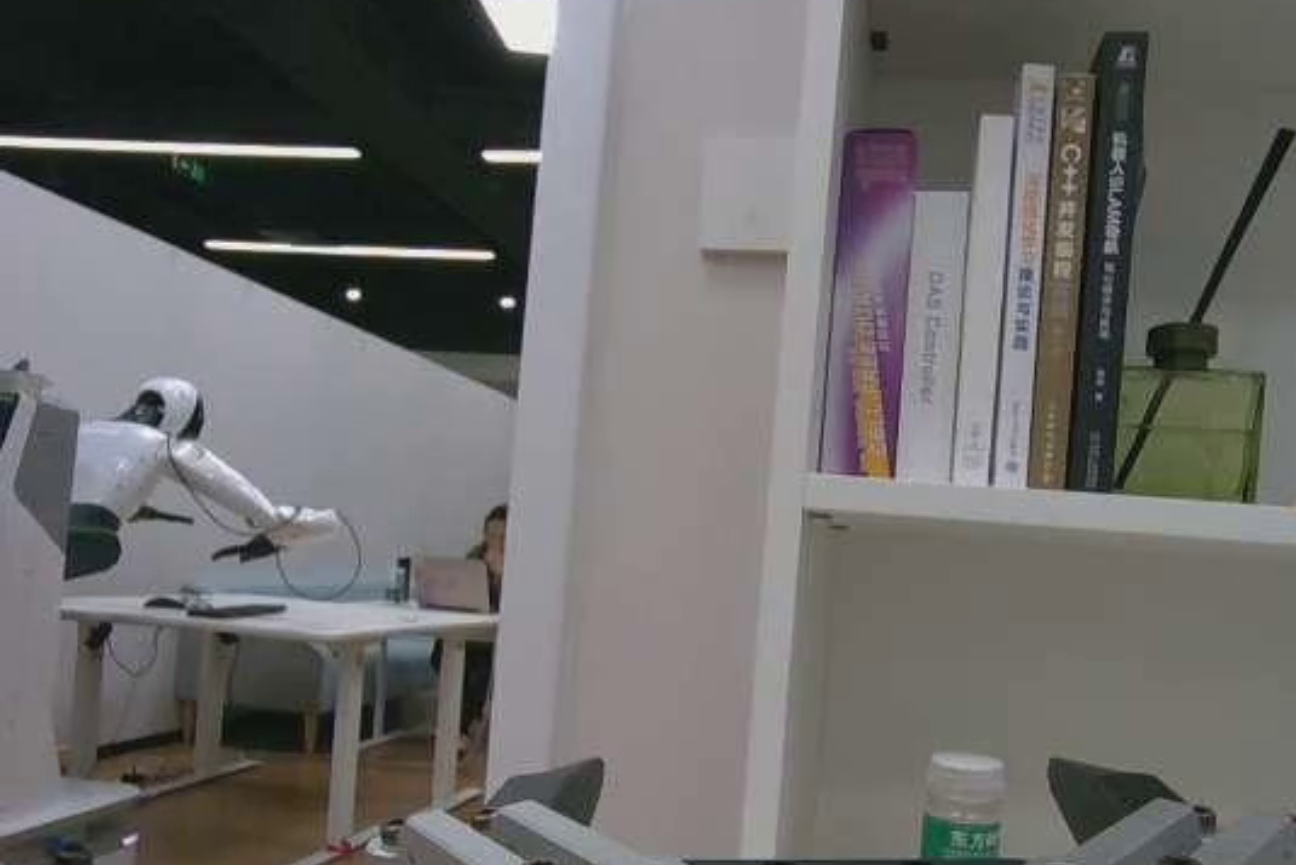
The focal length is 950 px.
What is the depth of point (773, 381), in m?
0.736
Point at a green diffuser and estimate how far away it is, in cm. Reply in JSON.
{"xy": [1188, 410], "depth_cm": 56.6}
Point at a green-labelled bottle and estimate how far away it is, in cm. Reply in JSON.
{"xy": [962, 808], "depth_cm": 48.7}
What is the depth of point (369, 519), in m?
4.960
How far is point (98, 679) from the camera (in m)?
3.016
